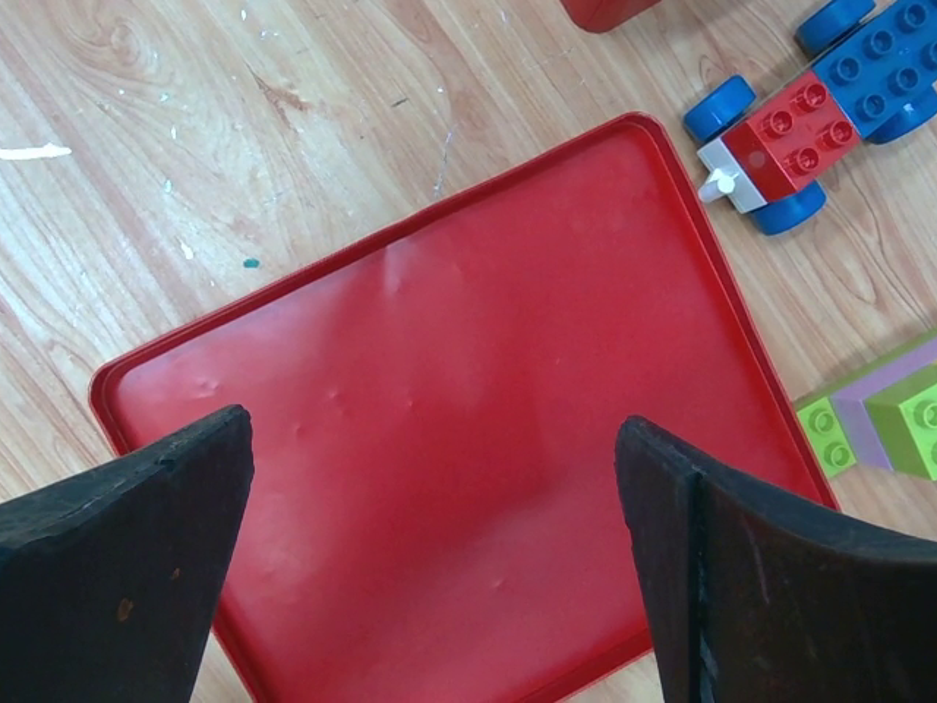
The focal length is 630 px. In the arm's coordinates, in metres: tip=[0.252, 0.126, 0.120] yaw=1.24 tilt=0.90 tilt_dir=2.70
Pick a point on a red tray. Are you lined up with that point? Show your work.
Red tray: at (439, 366)
Spot straight below the gripper: (411, 397)
Error right in the picture ≈ 0.012 m
Error up in the picture ≈ 0.012 m
Picture right, in the arm's axes = (cos(yaw), sin(yaw)) = (cos(1.24), sin(1.24)) = (0.325, 0.946)
Picture up, in the arm's axes = (-sin(yaw), cos(yaw)) = (-0.946, 0.325)
Move = error right × picture right + error up × picture up = 0.012 × (0.325, 0.946) + 0.012 × (-0.946, 0.325) = (-0.007, 0.015) m
New position = tip + move = (0.252, 0.126) + (-0.007, 0.015) = (0.245, 0.141) m
Length of the move = √((-0.007)² + 0.015²) = 0.017 m
Lined up (within 0.02 m)? 0.017 < 0.02, so yes
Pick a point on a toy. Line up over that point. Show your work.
Toy: at (863, 95)
Spot straight below the gripper: (411, 397)
Error right in the picture ≈ 0.157 m
Error up in the picture ≈ 0.108 m
Picture right, in the arm's axes = (cos(yaw), sin(yaw)) = (cos(1.24), sin(1.24)) = (0.325, 0.946)
Picture up, in the arm's axes = (-sin(yaw), cos(yaw)) = (-0.946, 0.325)
Move = error right × picture right + error up × picture up = 0.157 × (0.325, 0.946) + 0.108 × (-0.946, 0.325) = (-0.051, 0.184) m
New position = tip + move = (0.252, 0.126) + (-0.051, 0.184) = (0.201, 0.310) m
Length of the move = √((-0.051)² + 0.184²) = 0.191 m
Lined up to begin with (within 0.02 m)? 0.191 ≥ 0.02, so no
